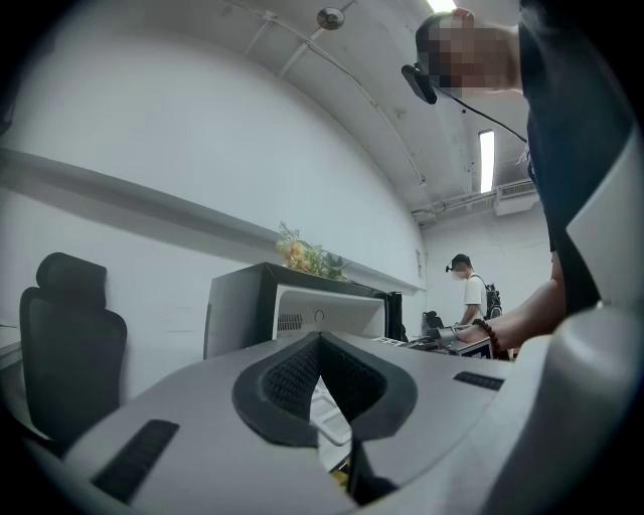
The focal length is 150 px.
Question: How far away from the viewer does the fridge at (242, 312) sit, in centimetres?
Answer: Around 18.6 cm.

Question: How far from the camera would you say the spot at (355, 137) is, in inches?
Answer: Around 66.5 in.

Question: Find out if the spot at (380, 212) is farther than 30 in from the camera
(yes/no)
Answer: Yes.

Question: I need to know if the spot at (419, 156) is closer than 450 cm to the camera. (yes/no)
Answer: Yes.

